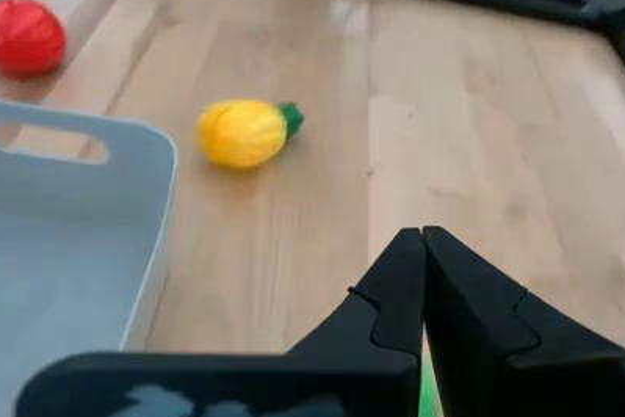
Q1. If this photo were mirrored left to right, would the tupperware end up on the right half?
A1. Yes

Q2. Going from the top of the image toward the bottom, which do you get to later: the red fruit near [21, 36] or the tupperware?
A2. The tupperware

